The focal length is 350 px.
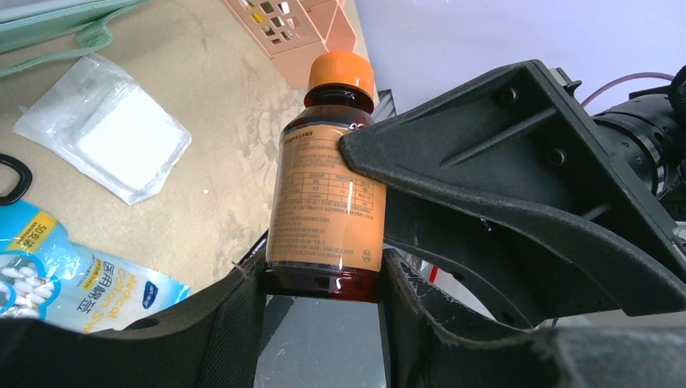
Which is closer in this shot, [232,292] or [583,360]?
[583,360]

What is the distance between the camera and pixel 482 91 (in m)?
0.131

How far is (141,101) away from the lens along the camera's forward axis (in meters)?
0.306

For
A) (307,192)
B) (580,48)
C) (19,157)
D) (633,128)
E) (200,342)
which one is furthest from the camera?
(580,48)

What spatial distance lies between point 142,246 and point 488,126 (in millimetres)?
315

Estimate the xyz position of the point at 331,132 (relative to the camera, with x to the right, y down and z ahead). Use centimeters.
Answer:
(-0.6, -2.3, 12.2)

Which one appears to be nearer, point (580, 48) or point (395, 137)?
point (395, 137)

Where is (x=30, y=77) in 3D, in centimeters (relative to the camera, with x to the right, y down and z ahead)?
(-23.0, -8.7, 24.9)

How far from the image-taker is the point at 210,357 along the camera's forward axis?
72mm

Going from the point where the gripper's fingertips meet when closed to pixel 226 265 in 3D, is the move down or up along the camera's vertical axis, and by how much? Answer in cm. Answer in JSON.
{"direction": "down", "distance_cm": 5.5}

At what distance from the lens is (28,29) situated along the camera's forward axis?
19.9cm

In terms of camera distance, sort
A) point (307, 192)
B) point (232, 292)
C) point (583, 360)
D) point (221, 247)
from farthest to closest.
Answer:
point (221, 247) > point (307, 192) > point (232, 292) > point (583, 360)

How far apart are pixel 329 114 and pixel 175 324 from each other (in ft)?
0.278

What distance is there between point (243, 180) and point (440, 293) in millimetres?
372

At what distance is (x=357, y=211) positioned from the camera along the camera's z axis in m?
0.118

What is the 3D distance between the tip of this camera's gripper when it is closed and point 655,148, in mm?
154

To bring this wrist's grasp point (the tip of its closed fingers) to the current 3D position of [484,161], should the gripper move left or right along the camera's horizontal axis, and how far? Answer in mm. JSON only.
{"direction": "right", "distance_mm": 57}

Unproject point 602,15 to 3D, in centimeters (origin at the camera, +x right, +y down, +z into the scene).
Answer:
(44.6, -31.9, 60.3)

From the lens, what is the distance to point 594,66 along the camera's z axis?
0.650m

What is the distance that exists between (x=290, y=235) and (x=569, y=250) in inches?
3.73

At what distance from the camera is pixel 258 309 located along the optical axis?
0.368 feet

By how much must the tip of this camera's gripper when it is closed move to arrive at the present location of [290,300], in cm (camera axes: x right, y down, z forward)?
(-7.5, 12.2, 34.7)

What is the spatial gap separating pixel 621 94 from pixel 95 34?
2.665ft

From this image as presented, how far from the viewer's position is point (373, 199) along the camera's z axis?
0.406 feet

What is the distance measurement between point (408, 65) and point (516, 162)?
2.394ft

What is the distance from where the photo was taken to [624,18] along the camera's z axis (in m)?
0.595

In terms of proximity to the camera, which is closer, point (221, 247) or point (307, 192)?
point (307, 192)
